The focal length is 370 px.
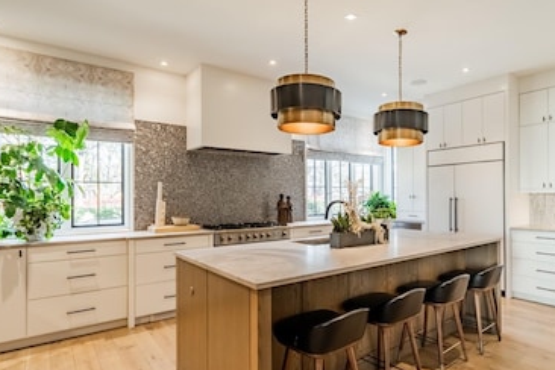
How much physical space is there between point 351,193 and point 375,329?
1.08 m

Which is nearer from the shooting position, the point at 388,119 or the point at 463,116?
the point at 388,119

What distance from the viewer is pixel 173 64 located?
461cm

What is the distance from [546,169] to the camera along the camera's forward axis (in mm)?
4059

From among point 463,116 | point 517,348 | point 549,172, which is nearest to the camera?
point 517,348

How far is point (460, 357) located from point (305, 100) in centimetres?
236

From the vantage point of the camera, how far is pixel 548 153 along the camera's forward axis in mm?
4041

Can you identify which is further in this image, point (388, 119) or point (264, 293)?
point (388, 119)

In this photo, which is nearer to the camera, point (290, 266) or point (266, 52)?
point (290, 266)

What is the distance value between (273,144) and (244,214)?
103 centimetres

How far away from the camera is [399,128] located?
9.35ft

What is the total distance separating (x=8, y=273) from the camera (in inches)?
139

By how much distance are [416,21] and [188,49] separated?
232 cm

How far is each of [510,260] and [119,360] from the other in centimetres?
434

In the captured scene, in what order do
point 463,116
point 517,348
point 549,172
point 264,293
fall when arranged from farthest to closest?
1. point 463,116
2. point 549,172
3. point 517,348
4. point 264,293

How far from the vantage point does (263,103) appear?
4.89 metres

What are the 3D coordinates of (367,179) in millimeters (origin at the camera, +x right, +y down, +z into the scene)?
(1777, -96, 6834)

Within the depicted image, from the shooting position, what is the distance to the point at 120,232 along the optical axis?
4.47 meters

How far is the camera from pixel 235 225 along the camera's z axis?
4.86 m

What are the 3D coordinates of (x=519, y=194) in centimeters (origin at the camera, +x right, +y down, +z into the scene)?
(320, 13, 434)

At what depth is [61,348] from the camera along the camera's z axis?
3.58 m

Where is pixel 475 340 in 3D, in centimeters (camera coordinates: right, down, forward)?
(181, 142, 303)

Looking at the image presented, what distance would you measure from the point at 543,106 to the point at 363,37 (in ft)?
8.51
